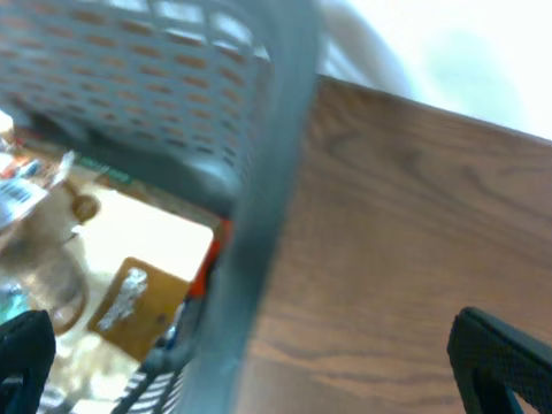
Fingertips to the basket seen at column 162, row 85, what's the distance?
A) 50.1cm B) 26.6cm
B) 26.6cm
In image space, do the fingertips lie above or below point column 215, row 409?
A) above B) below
A) above
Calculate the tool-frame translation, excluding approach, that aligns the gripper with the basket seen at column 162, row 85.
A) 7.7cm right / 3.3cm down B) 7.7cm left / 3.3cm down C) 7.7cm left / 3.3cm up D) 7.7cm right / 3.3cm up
C) 7.7cm left / 3.3cm up
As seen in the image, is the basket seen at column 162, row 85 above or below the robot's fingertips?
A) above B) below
A) above
